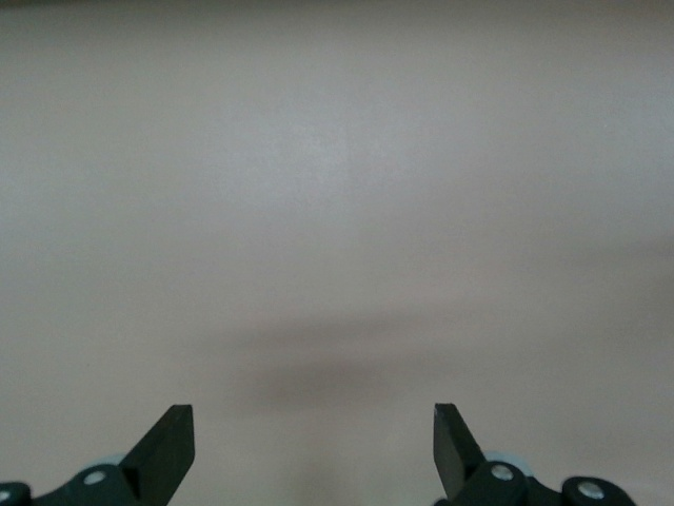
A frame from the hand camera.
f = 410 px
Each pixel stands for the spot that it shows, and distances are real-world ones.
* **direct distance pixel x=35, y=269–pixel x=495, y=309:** 744 millimeters
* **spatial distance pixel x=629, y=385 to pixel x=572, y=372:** 101 millimeters
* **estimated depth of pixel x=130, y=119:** 628 millimeters
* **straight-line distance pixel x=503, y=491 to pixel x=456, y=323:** 592 millimeters
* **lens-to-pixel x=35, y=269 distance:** 646 millimeters
